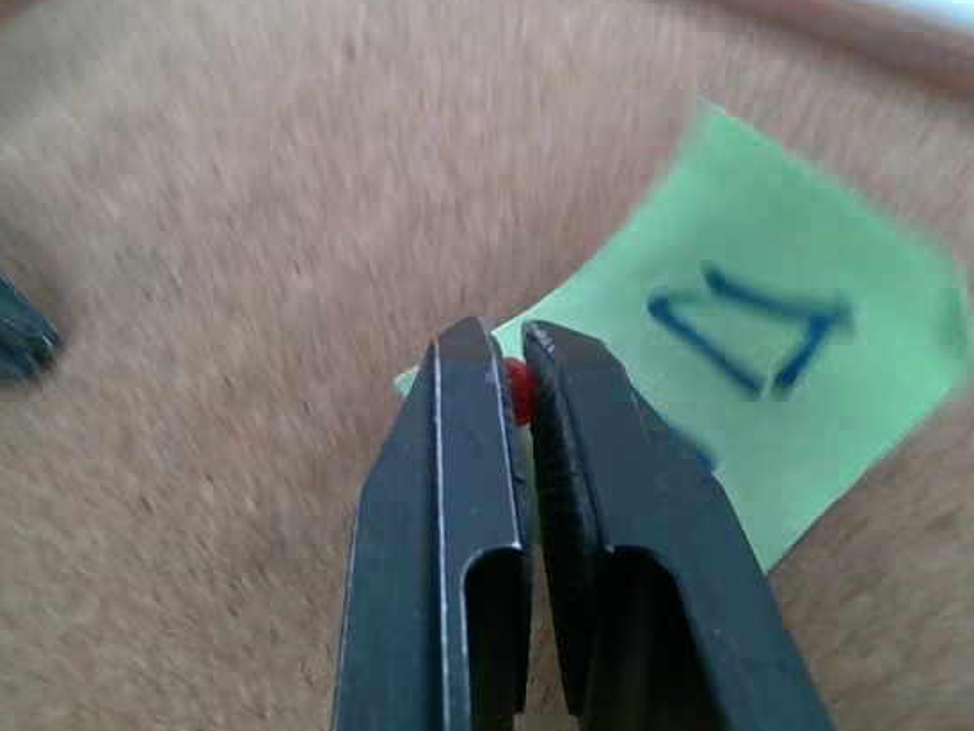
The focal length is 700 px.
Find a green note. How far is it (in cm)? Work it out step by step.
Position in the image: (786, 324)
Opposite edges: (635, 217), (883, 455)
Apparent span = sqrt((883 - 635)^2 + (455 - 217)^2) = 344 px
Physical span ≈ 5.9 cm
Distance from the camera = focal length * physical span / apparent span = 700 * 5.9 / 344 = 12.0 cm
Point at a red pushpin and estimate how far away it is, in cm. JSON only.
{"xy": [525, 386], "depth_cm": 9.1}
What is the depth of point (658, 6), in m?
0.169
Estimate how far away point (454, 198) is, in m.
0.148
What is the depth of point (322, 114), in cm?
17.0
